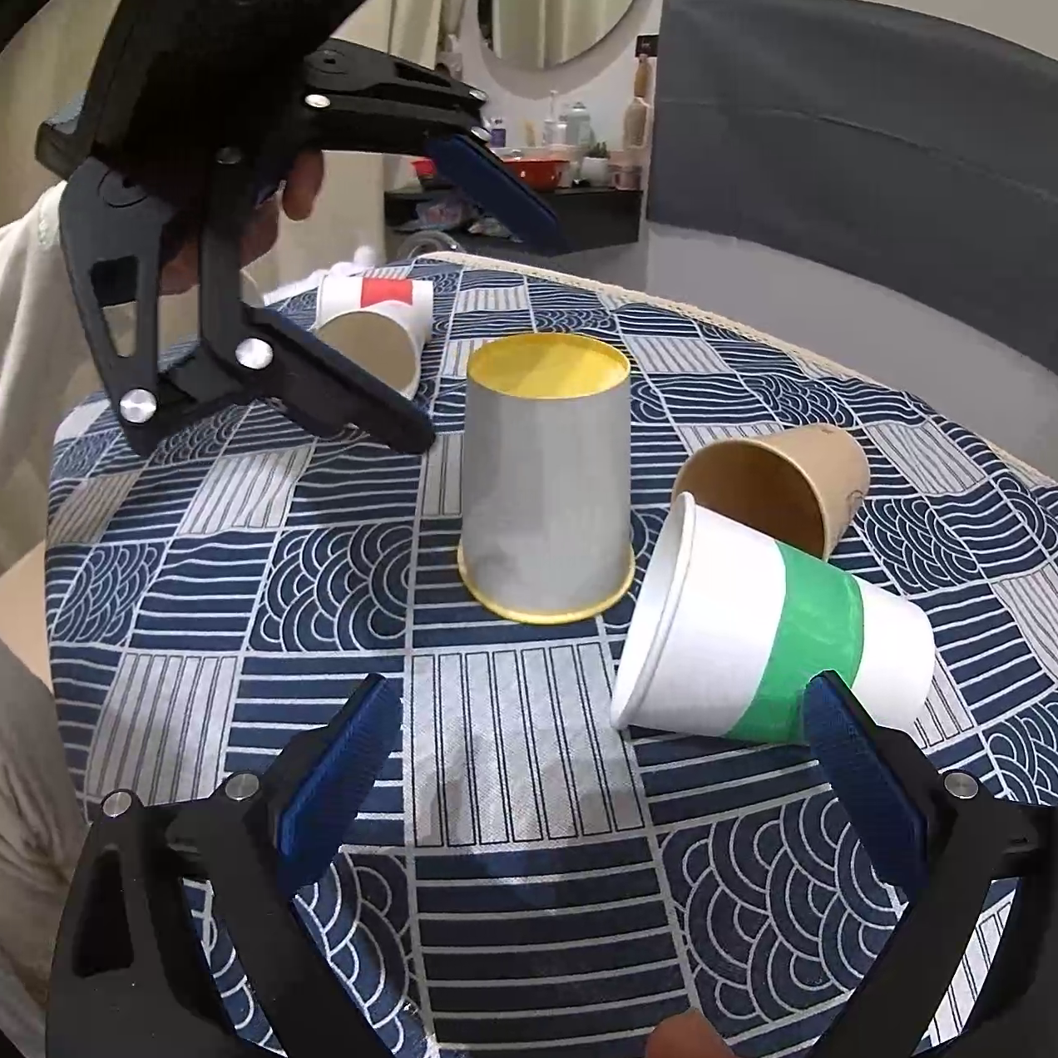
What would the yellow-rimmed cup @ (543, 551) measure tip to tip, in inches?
It measures roughly 4.2in.
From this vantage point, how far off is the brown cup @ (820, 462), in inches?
Roughly 7.0in.
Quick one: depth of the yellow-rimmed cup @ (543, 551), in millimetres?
174mm or so.
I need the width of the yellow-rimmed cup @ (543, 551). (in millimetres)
About 57mm across.
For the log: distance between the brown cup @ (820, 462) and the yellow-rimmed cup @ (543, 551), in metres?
Close to 0.107m.
